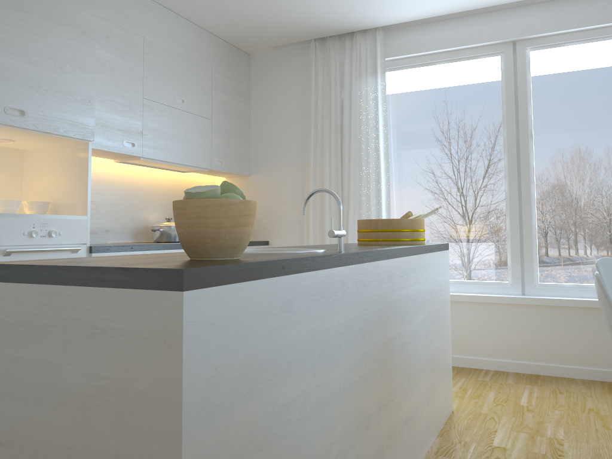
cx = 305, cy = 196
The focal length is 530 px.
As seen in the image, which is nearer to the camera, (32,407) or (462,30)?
(32,407)

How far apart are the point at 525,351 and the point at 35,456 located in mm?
3519

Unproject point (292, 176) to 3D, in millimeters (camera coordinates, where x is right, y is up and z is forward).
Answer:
(-120, 174, 4725)

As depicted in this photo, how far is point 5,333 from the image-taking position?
3.70 feet

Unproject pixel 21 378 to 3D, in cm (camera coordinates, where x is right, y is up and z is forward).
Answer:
(-59, -38, 110)

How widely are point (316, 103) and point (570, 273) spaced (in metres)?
2.40

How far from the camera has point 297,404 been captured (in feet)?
4.27

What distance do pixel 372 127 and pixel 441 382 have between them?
7.30ft

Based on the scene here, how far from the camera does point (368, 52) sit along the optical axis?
441 centimetres

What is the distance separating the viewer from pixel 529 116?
156 inches

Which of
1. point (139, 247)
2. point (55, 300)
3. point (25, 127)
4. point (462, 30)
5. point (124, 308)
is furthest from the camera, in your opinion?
point (462, 30)

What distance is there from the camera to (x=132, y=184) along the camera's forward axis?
4.10 metres

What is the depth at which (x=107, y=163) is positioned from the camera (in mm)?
3889

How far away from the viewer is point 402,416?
211 centimetres

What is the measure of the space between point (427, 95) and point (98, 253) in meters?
2.79

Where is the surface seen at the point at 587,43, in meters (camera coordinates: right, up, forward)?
(2.04, 1.11, 3.84)

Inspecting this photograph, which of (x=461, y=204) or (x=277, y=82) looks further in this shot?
(x=277, y=82)

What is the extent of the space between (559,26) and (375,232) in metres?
2.28

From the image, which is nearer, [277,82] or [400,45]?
[400,45]

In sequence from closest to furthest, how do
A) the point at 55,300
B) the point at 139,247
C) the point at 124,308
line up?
the point at 124,308
the point at 55,300
the point at 139,247

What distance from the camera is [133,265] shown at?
3.42 feet

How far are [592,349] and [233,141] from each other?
321 centimetres

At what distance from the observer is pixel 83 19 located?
3005 mm
